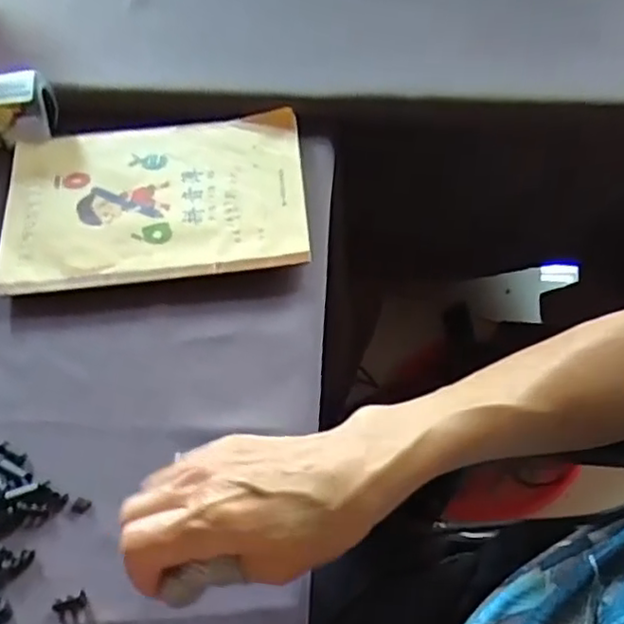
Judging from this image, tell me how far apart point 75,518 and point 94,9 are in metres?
0.462

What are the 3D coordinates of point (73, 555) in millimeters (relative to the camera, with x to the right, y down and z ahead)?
(-130, 134, 350)

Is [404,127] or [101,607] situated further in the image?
[404,127]

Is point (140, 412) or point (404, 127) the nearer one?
point (140, 412)

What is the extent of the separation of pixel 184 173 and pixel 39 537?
27.7 centimetres

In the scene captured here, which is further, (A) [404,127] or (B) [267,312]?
(A) [404,127]

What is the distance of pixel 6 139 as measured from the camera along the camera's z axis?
21.68 inches

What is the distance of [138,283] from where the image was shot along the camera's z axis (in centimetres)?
45.5

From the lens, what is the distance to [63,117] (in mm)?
564

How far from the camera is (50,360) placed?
0.428 meters

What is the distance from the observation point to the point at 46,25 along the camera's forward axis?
0.644m

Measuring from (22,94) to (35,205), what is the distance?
0.089m

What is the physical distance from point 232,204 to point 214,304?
8.2 centimetres

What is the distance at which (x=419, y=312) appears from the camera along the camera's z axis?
81.9cm

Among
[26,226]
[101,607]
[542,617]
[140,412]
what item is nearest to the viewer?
[542,617]

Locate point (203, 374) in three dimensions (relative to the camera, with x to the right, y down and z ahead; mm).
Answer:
(-67, 42, 417)

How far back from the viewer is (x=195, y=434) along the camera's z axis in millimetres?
391

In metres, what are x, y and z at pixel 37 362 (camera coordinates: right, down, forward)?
(-0.172, 0.035, 0.429)

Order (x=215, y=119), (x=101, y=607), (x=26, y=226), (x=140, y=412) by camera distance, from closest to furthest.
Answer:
(x=101, y=607) < (x=140, y=412) < (x=26, y=226) < (x=215, y=119)

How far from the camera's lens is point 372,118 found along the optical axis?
21.40 inches

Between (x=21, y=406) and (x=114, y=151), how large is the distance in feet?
0.694

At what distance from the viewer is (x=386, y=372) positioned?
81.2 cm

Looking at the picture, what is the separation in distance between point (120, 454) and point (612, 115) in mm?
448
